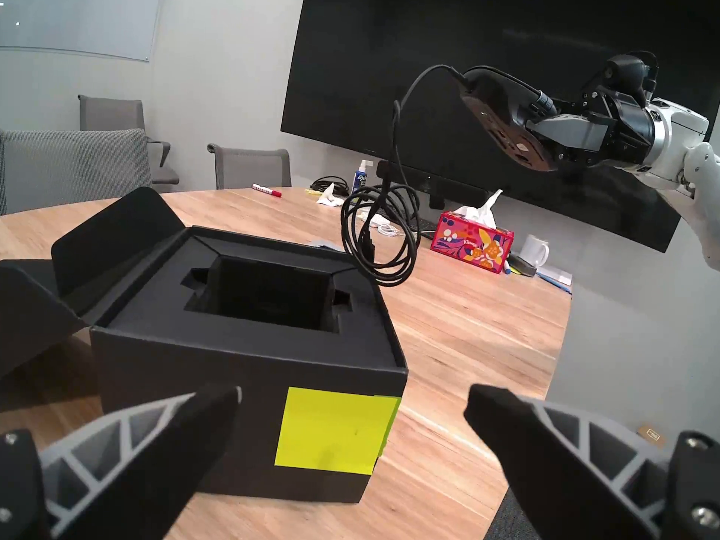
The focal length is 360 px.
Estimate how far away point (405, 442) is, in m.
0.39
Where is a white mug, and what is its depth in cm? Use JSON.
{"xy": [536, 252], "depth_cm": 123.6}
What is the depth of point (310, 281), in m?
0.39
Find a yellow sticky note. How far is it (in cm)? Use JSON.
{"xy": [331, 431], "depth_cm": 26.0}
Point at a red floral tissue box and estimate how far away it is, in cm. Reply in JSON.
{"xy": [470, 241], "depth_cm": 109.6}
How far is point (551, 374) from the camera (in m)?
0.61
